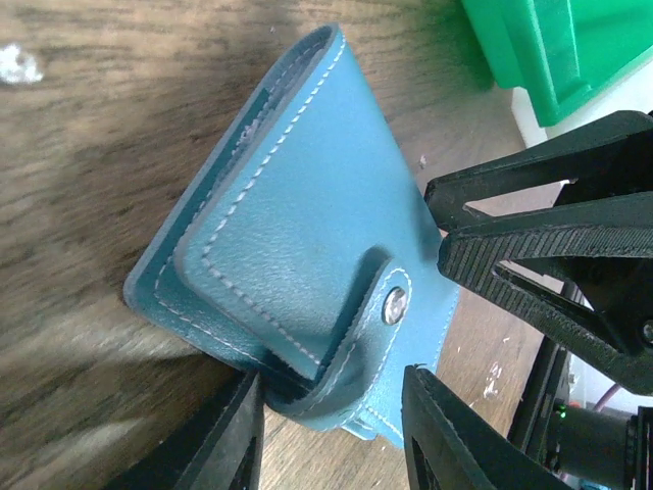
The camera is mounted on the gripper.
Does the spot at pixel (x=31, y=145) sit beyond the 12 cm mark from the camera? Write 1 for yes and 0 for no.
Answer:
0
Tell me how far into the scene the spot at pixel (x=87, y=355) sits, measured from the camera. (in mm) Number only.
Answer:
69
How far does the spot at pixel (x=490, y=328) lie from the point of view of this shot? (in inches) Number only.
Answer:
10.0
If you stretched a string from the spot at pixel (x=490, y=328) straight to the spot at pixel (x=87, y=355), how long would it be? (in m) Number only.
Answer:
0.237
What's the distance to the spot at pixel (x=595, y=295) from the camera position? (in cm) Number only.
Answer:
13.5
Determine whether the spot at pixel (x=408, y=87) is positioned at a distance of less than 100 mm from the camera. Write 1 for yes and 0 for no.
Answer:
0
